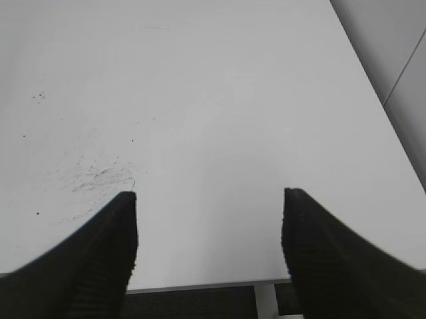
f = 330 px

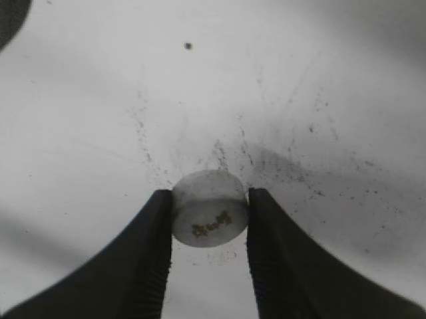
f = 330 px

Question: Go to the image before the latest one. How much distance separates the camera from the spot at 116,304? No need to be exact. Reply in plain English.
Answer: I'd estimate 0.10 m.

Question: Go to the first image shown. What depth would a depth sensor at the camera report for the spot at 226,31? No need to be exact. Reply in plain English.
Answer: About 0.56 m.

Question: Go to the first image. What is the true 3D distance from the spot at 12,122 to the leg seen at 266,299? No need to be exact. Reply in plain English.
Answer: Around 0.93 m, point to point.

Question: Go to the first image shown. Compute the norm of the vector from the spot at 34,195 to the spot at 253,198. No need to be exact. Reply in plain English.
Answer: Roughly 0.26 m.

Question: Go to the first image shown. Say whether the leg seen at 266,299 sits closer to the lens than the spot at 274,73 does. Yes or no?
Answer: No.

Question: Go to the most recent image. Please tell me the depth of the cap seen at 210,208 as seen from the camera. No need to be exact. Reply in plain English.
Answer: Roughly 0.11 m from the viewpoint.

